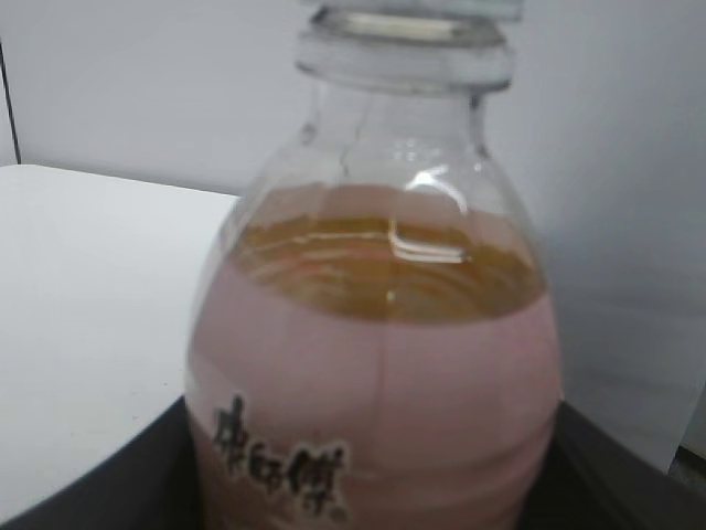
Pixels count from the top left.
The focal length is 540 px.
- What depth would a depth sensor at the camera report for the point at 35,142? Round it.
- I'd say 26 inches.
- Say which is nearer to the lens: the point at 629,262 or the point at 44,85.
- The closer one is the point at 629,262.
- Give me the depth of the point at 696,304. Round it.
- I'd say 20 inches.
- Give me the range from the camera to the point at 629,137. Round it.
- Its depth is about 18 inches.
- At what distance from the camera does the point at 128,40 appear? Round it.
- About 22 inches.
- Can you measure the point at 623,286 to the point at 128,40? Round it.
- My estimate is 22 inches.
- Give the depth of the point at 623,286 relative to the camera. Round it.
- Somewhere near 20 inches.
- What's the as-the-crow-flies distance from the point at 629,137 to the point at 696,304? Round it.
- ~7 inches
